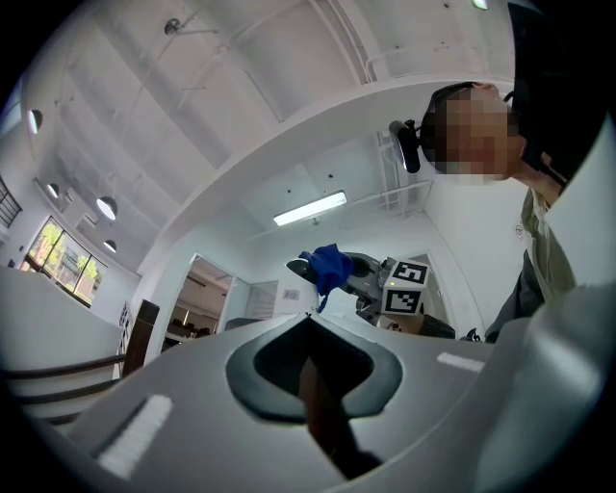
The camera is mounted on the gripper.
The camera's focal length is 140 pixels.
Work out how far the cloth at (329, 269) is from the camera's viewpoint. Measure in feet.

Looks like 0.8 ft.

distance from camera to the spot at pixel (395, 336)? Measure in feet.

Around 0.2 ft.

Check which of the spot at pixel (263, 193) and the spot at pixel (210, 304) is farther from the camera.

I think the spot at pixel (210, 304).

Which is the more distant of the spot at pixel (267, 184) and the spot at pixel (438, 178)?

Farther: the spot at pixel (267, 184)

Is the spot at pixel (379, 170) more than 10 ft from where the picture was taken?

No

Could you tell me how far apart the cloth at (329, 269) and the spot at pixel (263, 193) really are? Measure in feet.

Looks like 9.9 ft.

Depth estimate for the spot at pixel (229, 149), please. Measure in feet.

It's roughly 5.7 ft from the lens.

